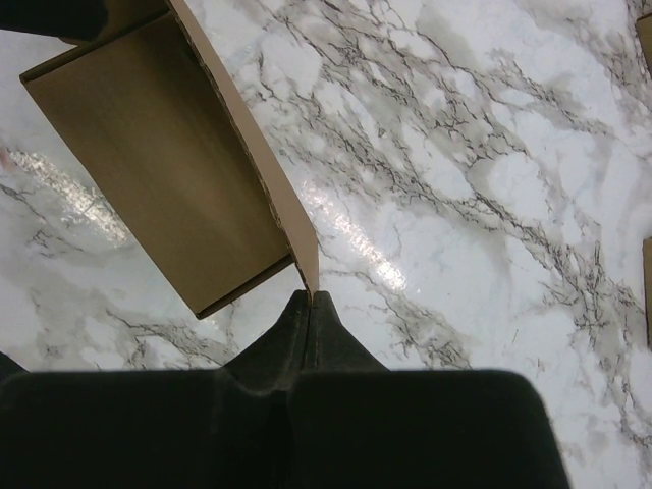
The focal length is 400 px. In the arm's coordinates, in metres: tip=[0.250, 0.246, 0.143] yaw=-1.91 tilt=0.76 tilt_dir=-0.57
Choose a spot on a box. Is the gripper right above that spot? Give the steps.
Box: at (144, 101)
Where the gripper would land: (278, 251)
Gap right in the picture ≈ -0.059 m
Gap up in the picture ≈ 0.073 m
Picture right, in the arm's axes = (cos(yaw), sin(yaw)) = (cos(-1.91), sin(-1.91)) = (-0.333, -0.943)
Picture up, in the arm's axes = (-sin(yaw), cos(yaw)) = (0.943, -0.333)
Move = gap right × picture right + gap up × picture up = -0.059 × (-0.333, -0.943) + 0.073 × (0.943, -0.333) = (0.088, 0.031) m
New position = tip + move = (0.250, 0.246) + (0.088, 0.031) = (0.338, 0.277) m
Distance to move = √(0.088² + 0.031²) = 0.093 m
Lined up (within 0.02 m)? 0.093 ≥ 0.02, so no
